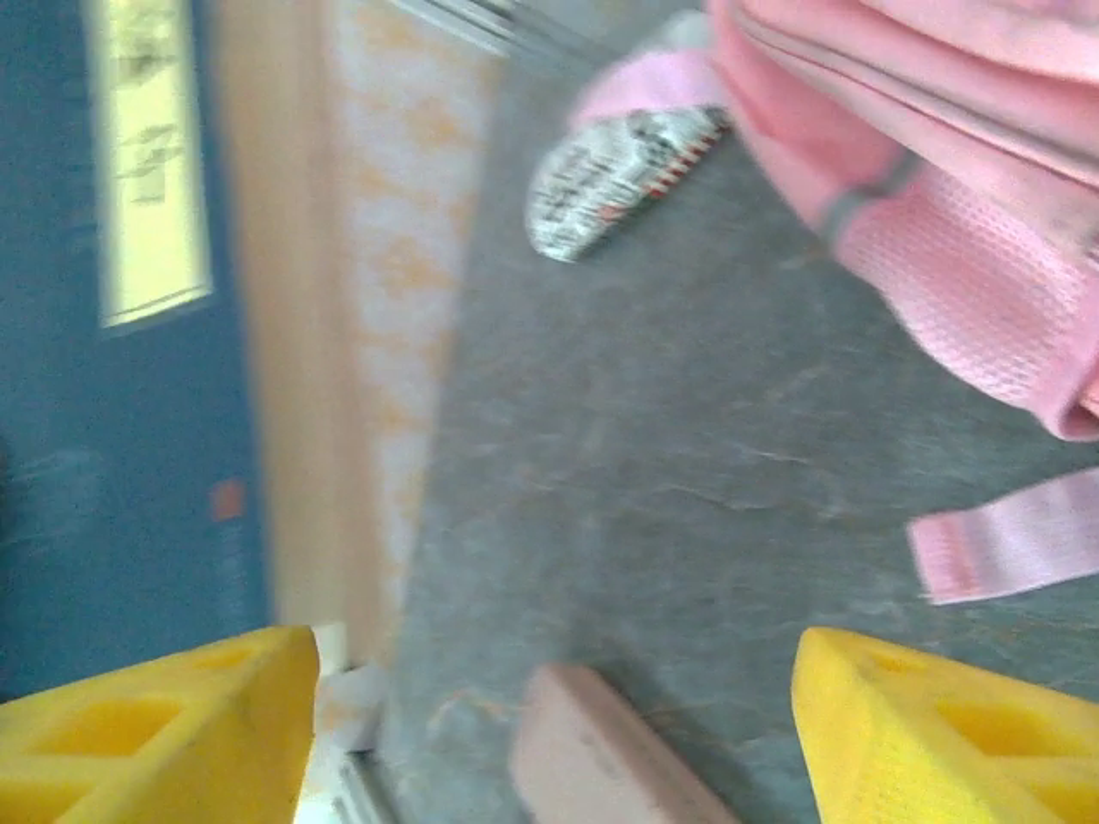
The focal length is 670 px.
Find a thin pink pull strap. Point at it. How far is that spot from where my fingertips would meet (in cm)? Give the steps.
Where the fingertips would meet: at (559, 658), depth ≈ 9.3 cm
Thin pink pull strap: at (1032, 539), depth ≈ 18.3 cm
Ahead = object depth − fingertip depth = 18.3 − 9.3 = 9.0 cm
Right of the fingertips ≈ 13.1 cm
Down from the fingertips ≈ 0.2 cm
Straight-line distance = √(ahead² + right² + down²) = √(9.0² + 13.1² + 0.2²) = 15.9 cm
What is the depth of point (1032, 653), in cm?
18.1
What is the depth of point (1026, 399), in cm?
16.2
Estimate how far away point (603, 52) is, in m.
0.439
